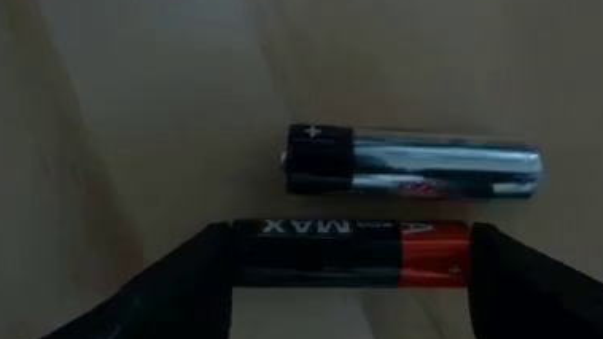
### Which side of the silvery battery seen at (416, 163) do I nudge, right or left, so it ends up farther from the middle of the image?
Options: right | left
left

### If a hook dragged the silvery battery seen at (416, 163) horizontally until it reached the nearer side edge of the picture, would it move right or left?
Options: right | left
right

